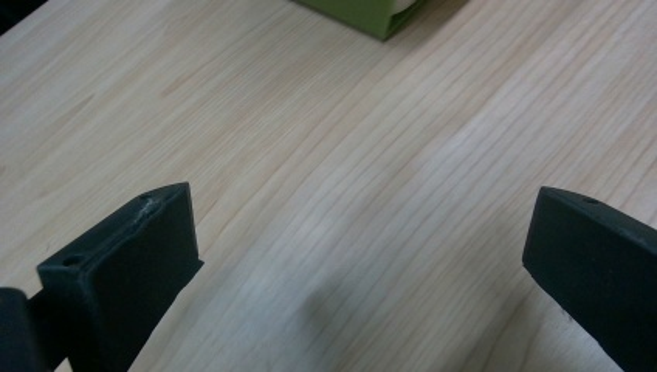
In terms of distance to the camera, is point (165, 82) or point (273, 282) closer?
point (273, 282)

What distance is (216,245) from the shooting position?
14.4cm

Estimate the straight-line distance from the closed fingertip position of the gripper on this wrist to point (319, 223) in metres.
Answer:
0.026

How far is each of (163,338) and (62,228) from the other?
9.6 cm

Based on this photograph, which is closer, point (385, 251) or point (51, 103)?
point (385, 251)

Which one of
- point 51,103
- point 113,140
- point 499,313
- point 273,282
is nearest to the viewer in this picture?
point 499,313

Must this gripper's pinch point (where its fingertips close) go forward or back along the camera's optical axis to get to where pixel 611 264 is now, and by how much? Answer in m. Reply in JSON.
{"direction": "back", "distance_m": 0.049}

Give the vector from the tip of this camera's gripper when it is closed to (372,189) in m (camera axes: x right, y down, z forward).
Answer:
(0.008, -0.006, 0.021)

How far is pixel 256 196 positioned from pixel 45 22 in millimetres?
316

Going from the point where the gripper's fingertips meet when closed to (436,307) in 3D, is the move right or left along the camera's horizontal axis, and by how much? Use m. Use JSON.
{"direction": "right", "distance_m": 0.026}

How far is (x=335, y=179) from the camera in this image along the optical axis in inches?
5.60

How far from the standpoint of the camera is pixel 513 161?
124 mm

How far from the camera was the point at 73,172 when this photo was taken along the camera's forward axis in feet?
0.641

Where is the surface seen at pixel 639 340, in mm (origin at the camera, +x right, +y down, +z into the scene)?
(56, 28, 61)

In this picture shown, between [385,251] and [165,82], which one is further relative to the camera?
[165,82]

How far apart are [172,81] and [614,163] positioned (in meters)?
0.223

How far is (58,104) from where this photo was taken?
0.771 ft

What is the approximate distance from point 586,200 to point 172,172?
168 millimetres

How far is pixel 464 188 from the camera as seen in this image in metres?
0.125

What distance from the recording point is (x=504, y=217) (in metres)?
0.116

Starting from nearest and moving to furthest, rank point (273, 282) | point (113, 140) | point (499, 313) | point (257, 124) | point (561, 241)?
1. point (561, 241)
2. point (499, 313)
3. point (273, 282)
4. point (257, 124)
5. point (113, 140)

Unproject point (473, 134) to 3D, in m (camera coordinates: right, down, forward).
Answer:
(0.057, -0.021, 0.133)

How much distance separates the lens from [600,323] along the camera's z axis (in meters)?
0.068

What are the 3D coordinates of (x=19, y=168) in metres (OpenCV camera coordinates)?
(-0.198, -0.012, 0.214)

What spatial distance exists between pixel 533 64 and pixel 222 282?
15.7 centimetres

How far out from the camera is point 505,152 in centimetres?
12.6

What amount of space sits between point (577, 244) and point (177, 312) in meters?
0.137
